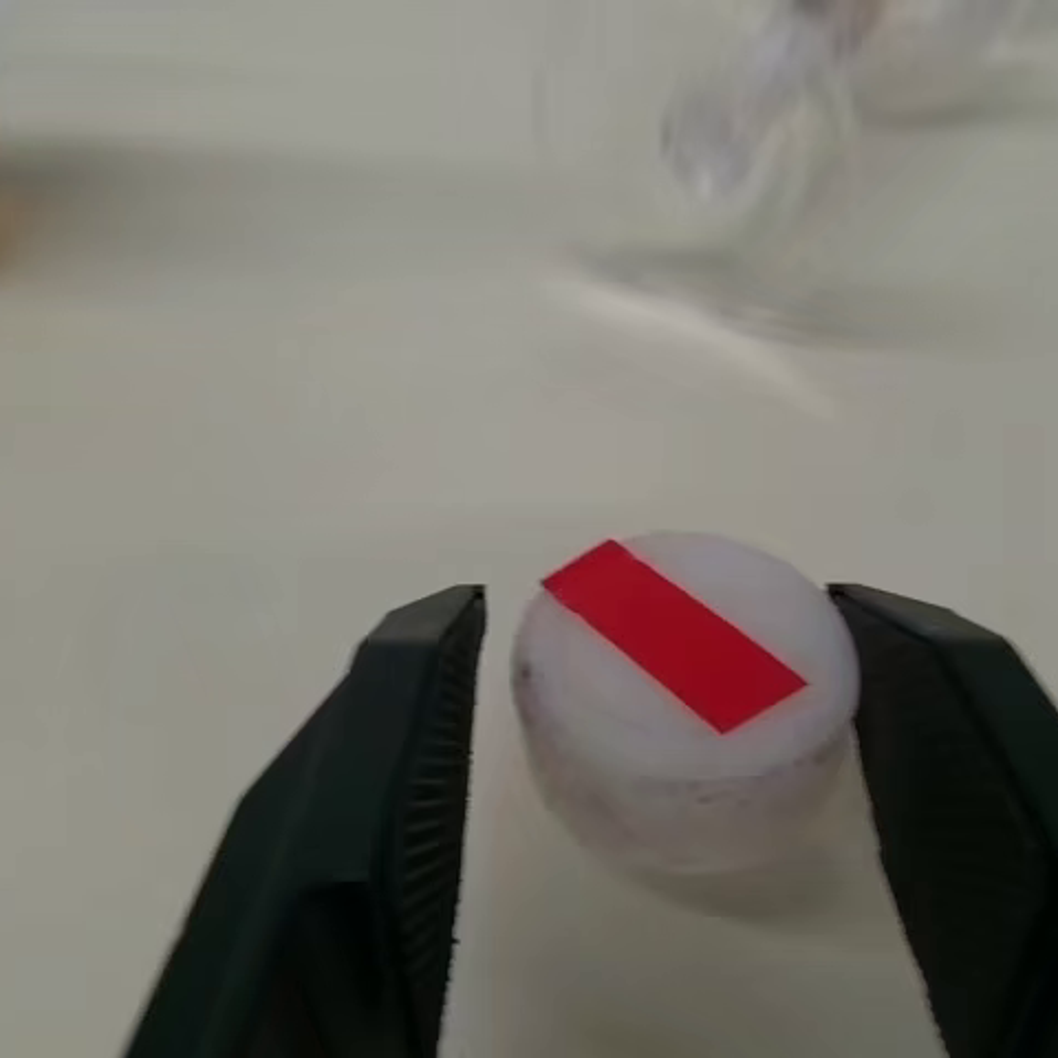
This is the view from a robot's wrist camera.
A gripper closing on the white cap needs an opening of about 3.4 cm.
